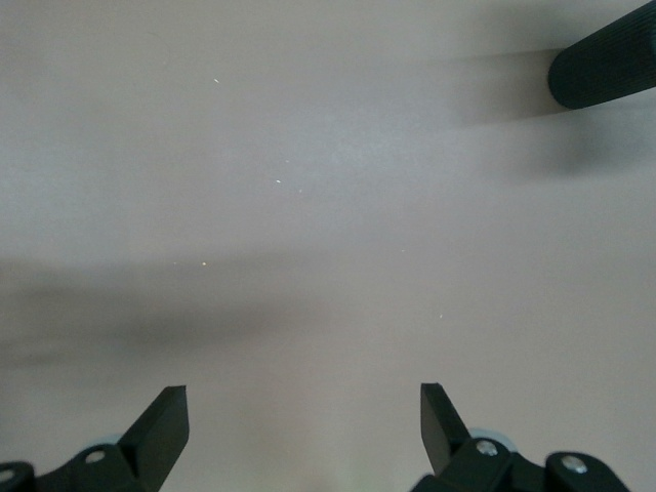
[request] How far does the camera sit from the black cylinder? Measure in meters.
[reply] The picture puts the black cylinder at a depth of 0.492 m.
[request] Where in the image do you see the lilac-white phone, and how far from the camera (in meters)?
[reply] I don't see a lilac-white phone.
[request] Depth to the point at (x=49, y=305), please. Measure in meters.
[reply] The point at (x=49, y=305) lies at roughly 0.610 m from the camera.
